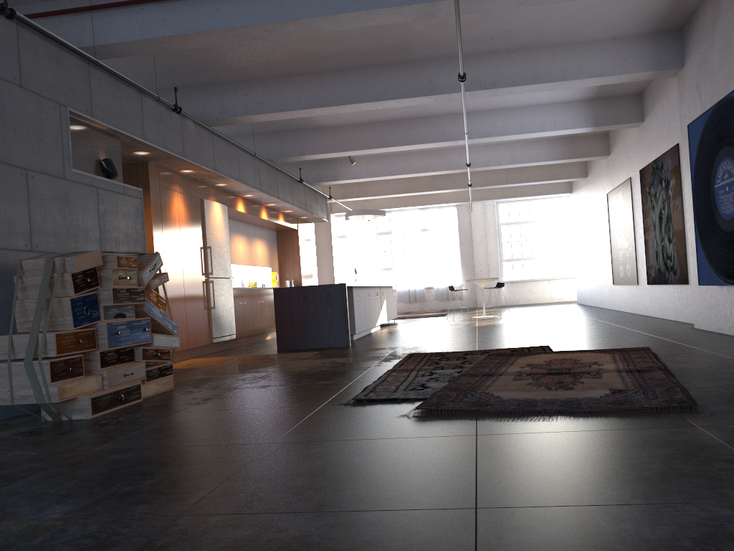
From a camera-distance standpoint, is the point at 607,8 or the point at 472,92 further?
the point at 472,92

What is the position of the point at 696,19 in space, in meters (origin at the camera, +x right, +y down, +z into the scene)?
(3.73, -3.33, 7.83)

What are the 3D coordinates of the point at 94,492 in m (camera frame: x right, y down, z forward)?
(-1.30, 0.88, 2.76)

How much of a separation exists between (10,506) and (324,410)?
2039mm

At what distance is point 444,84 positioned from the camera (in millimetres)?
8830

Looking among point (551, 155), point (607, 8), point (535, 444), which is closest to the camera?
point (535, 444)

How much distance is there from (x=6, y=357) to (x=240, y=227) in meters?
8.66

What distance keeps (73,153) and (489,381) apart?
14.9ft

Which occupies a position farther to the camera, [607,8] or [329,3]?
[607,8]

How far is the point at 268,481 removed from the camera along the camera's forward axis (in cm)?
275

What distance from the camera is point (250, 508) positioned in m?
2.40

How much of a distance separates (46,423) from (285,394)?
5.69 feet

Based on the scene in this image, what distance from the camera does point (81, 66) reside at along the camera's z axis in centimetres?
624

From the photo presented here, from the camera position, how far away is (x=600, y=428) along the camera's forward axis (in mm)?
3280

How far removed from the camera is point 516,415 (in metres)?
3.74

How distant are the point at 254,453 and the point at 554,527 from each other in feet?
5.74

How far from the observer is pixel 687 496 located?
221cm

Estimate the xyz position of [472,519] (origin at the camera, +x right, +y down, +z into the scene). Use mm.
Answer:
(262, 770, 2125)

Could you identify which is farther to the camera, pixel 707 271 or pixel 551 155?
pixel 551 155

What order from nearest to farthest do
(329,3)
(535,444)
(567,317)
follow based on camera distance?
(535,444)
(329,3)
(567,317)

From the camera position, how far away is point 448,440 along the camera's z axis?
3.25 metres

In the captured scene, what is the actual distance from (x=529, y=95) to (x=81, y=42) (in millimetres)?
7082

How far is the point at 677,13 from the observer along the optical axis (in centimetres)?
785
